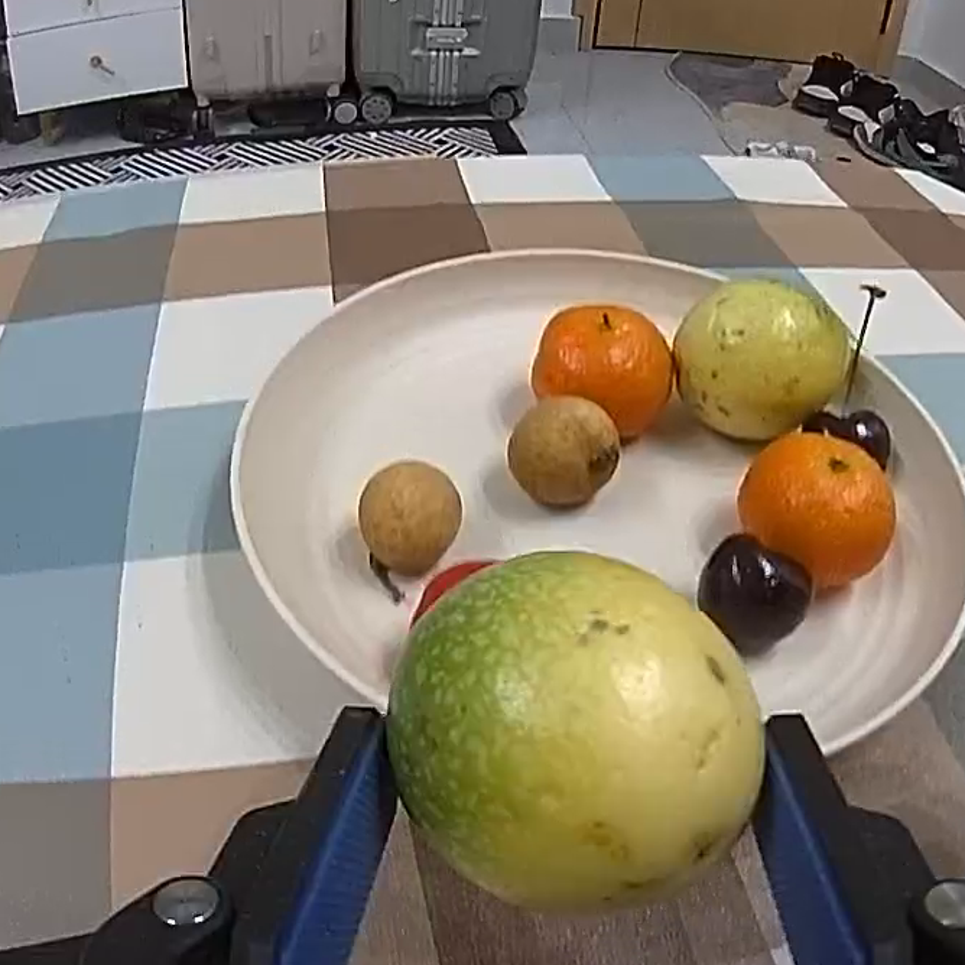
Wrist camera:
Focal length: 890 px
Input: Does the left side of the frame lie nearer to the large yellow-green round fruit @ (760, 347) than the right side does?
Output: no
Input: Which side should I shove the large yellow-green round fruit @ (760, 347) from, right or left, so it slides out of the frame across the closer side edge?
Output: left
